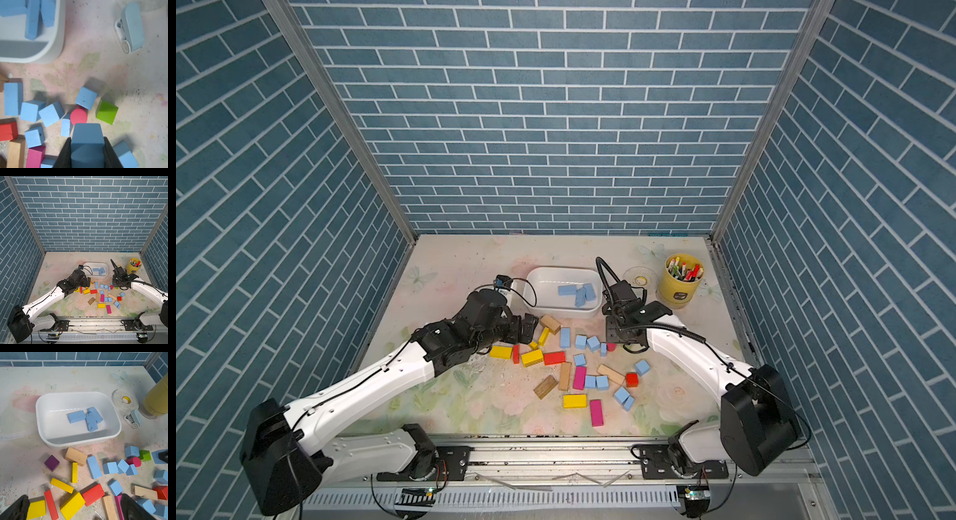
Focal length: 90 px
> Compute the up-down displacement of the tub at (38, 420) from the gripper's pointing axis in the tool frame. Measure in millimeters. Number only. Count up as positive.
24
> what sideways move puts the gripper in line with the tub at (38, 420), in millimeters? Number only. Use signs: + is right.
-94
